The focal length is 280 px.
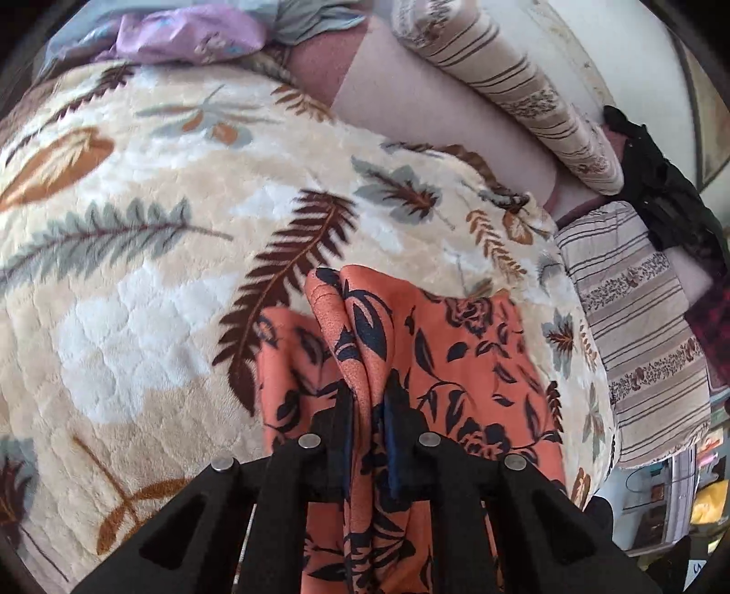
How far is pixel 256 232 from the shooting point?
19.9 centimetres

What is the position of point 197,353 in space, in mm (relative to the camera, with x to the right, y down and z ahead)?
(-98, 23, 143)

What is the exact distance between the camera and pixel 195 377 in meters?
0.136

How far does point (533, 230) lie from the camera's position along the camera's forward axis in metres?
0.598

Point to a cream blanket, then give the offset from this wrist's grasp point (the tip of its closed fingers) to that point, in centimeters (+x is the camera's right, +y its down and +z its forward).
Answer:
(151, 283), offset (-13.6, -5.4, 1.0)

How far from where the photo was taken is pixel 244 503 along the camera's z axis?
0.059 metres

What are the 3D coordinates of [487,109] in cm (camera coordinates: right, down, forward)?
(24.7, -40.7, 40.9)

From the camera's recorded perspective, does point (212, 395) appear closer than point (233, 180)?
Yes

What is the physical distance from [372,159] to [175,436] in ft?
1.224

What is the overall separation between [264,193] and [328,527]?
243mm

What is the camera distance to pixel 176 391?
0.415 feet

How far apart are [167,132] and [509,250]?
533 mm

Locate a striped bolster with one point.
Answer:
[516,92]

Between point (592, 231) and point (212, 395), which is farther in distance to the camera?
point (592, 231)

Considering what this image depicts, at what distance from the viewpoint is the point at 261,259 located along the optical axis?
193 mm

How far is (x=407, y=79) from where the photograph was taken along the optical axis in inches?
13.77

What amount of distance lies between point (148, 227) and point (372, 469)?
0.208 meters

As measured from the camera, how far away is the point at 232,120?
0.784ft

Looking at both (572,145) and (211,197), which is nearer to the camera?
(211,197)
